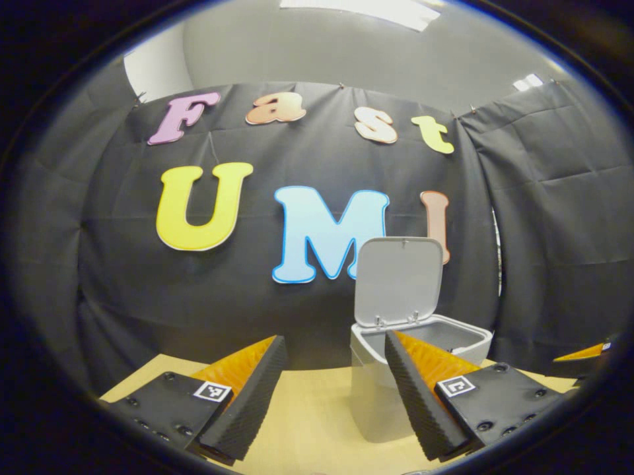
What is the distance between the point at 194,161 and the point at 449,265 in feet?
3.858

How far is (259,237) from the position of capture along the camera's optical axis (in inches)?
26.04

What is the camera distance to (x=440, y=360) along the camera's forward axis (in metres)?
0.083

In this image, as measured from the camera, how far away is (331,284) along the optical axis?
2.200 ft

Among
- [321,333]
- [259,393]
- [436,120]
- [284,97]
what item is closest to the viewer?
[259,393]

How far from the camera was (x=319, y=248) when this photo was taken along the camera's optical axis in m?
0.675

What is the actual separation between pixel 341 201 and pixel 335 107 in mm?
557

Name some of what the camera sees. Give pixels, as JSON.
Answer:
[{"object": "bin", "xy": [374, 389]}]

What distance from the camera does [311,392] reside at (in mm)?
460

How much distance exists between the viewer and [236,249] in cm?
64.3

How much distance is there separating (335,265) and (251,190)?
403 millimetres

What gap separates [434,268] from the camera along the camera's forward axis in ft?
1.472

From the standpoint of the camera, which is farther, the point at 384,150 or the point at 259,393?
the point at 384,150

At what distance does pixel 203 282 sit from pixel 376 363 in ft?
1.918

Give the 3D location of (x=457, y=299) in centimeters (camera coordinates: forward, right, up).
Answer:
(79.0, 65.4, -32.9)

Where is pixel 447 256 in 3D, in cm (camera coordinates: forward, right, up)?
(80.0, 57.3, -9.4)

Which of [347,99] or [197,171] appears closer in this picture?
[197,171]

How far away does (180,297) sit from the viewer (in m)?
0.582
